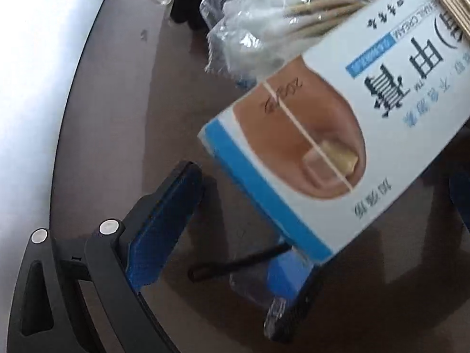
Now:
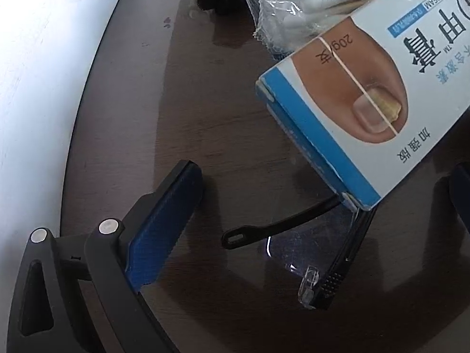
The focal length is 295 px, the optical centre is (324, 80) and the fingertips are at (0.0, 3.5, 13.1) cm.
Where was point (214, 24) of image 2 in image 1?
[191, 35]
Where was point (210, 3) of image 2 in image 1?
[182, 16]
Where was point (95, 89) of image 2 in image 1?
[80, 99]
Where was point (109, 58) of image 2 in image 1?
[94, 65]
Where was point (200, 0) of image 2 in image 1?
[173, 13]
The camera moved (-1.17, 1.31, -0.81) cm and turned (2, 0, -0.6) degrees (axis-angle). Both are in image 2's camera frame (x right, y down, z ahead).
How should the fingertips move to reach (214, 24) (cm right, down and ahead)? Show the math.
Same point in image 1: (191, 35)
Lens distortion: too large to triangulate
Estimated depth ≈ 16.5 cm
Right of the camera ≈ -6.6 cm
Down from the camera ≈ -3.4 cm
From the fingertips = (right, down, depth) - fingertips = (-6.6, -3.4, 16.5) - (0.0, 3.5, 13.1) = (-6.6, -6.9, 3.4) cm
Would the fingertips close on that exact spot? no
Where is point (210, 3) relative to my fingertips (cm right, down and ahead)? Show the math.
Same point in image 1: (182, 16)
Lens distortion: too large to triangulate
Estimated depth ≈ 15.5 cm
Right of the camera ≈ -6.5 cm
Down from the camera ≈ -4.4 cm
From the fingertips = (right, down, depth) - fingertips = (-6.5, -4.4, 15.5) - (0.0, 3.5, 13.1) = (-6.5, -7.9, 2.4) cm
Would the fingertips close on that exact spot? no
